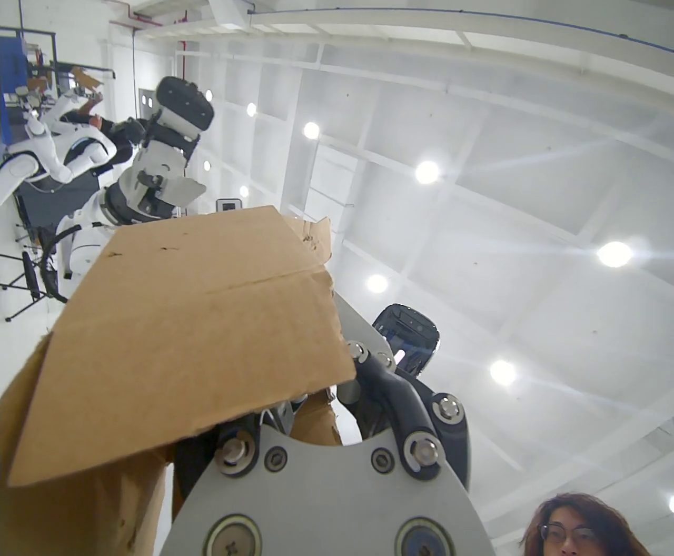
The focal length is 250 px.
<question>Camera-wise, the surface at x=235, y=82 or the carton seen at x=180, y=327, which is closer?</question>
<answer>carton seen at x=180, y=327</answer>
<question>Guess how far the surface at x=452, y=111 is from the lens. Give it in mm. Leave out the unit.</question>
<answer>4288</answer>
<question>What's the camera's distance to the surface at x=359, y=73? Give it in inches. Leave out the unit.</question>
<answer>191.1</answer>
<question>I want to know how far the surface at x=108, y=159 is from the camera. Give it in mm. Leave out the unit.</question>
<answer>1737</answer>
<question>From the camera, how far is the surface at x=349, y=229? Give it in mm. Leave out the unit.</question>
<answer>6184</answer>
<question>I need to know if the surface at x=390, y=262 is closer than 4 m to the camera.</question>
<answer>No</answer>
